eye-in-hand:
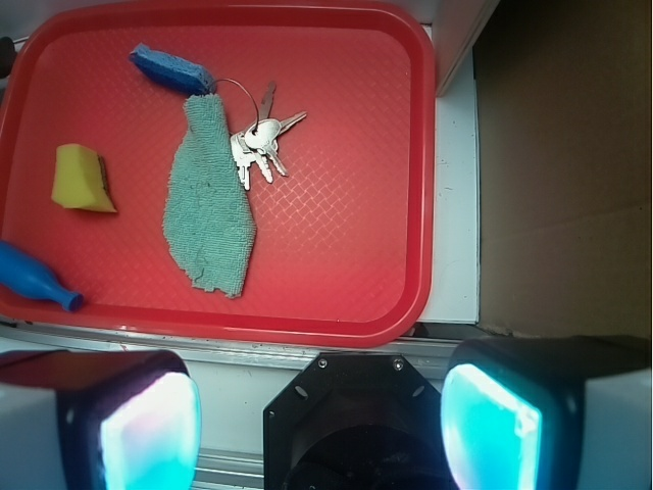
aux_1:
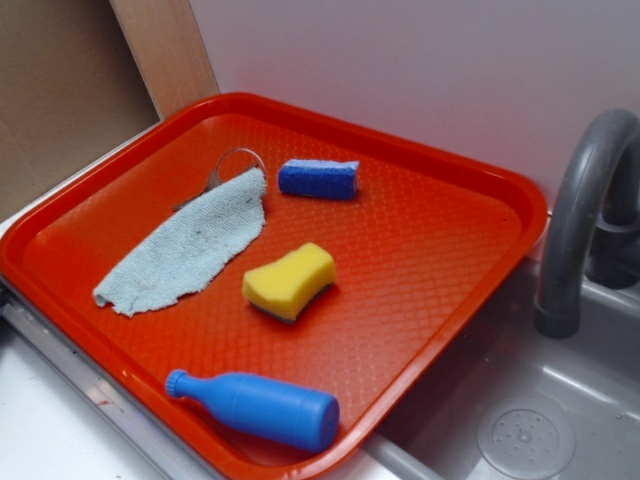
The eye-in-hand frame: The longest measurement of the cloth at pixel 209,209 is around 14.5 cm.
